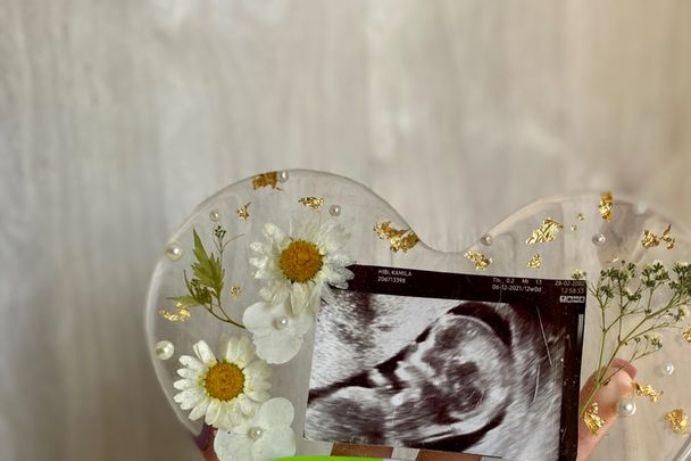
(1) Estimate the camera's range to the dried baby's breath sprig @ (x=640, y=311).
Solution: The camera is 21.0 in from the dried baby's breath sprig @ (x=640, y=311).
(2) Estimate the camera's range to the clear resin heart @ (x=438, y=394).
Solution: The camera is 20.9 in from the clear resin heart @ (x=438, y=394).
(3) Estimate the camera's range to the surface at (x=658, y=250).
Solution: The camera is 21.1 in from the surface at (x=658, y=250).
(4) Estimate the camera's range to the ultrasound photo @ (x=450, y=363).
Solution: The camera is 20.9 in from the ultrasound photo @ (x=450, y=363).
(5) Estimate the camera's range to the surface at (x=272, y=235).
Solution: The camera is 21.4 in from the surface at (x=272, y=235).
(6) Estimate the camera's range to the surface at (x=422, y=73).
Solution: The camera is 24.2 in from the surface at (x=422, y=73).
